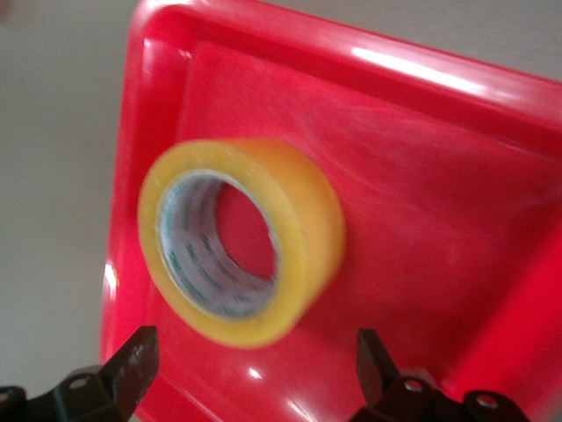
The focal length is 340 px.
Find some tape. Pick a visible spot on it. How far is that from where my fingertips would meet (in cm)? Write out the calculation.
Where the fingertips would meet: at (260, 336), depth: about 16.4 cm
Tape: at (237, 308), depth: about 19.2 cm
Forward = object depth - fingertip depth = 19.2 - 16.4 = 2.8 cm
Right of the fingertips: about -1.5 cm
Down from the fingertips: about -0.6 cm
Distance = sqrt(forward^2 + right^2 + down^2) = sqrt(2.8^2 + (-1.5)^2 + (-0.6)^2) = 3.2 cm
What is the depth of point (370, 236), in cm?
18.4
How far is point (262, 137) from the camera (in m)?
0.20
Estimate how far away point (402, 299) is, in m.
0.18
